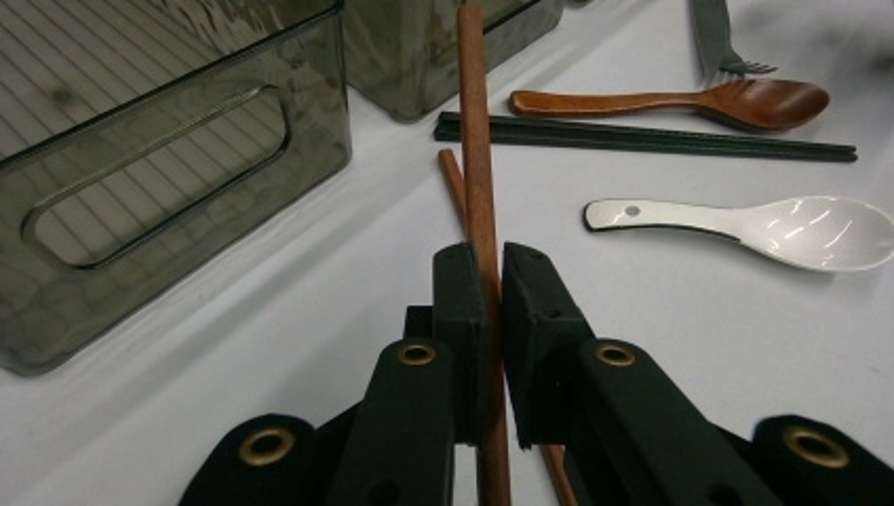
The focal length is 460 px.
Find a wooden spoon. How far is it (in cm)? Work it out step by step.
Pixel: (768, 104)
Endpoints: (511, 105), (825, 105)
Span in pixels = 825 − 511 = 314 px
Real span ≈ 17.7 cm
Distance = focal length × real span / span in pixels = 460 × 17.7 / 314 = 25.9 cm
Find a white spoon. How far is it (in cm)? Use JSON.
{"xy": [827, 235], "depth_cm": 21.0}
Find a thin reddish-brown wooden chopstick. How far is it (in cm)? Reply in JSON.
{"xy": [471, 89], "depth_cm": 12.8}
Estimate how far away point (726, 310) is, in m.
0.20
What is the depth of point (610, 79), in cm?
27.7
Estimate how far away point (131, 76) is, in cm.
23.5
